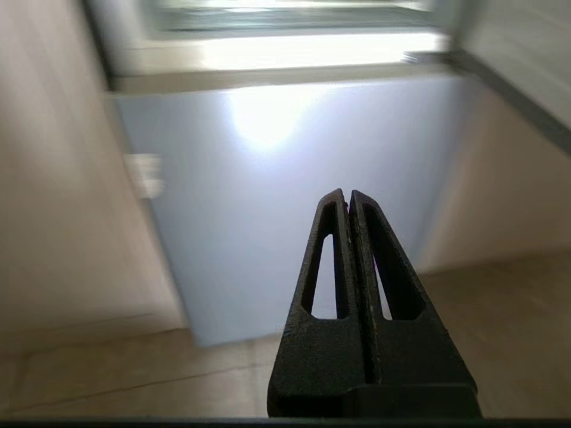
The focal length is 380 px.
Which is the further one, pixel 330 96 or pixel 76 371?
pixel 76 371

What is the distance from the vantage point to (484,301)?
116.9cm

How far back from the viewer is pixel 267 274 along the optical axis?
3.018 feet

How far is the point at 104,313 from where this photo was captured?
1.04 m

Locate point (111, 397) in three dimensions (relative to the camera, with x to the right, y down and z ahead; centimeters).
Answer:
(-44.1, 47.0, 101.3)

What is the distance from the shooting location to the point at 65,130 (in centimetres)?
68.4

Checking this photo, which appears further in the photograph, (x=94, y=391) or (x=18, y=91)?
(x=94, y=391)

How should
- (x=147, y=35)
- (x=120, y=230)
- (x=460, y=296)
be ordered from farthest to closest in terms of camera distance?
(x=460, y=296)
(x=120, y=230)
(x=147, y=35)

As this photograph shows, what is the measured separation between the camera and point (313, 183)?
2.486ft

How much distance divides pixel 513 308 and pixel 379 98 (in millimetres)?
886

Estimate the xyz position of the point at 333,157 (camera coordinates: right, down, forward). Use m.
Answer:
(0.091, -0.106, 0.725)

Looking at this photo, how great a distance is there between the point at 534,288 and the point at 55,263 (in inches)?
53.89

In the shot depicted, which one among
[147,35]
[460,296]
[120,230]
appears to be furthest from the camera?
[460,296]

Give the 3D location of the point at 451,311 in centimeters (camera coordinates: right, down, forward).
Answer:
(51.2, 30.0, 114.7)

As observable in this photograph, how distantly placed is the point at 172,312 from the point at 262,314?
0.839 ft

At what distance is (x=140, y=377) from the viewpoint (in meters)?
1.05

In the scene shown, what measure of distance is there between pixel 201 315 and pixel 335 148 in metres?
0.56

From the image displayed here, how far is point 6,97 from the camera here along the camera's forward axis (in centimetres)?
63.8

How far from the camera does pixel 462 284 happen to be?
3.996ft

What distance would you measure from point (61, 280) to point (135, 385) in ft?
1.10

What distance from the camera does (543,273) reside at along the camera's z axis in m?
1.25

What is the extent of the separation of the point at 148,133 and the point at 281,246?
370mm

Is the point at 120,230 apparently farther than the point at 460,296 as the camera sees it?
No
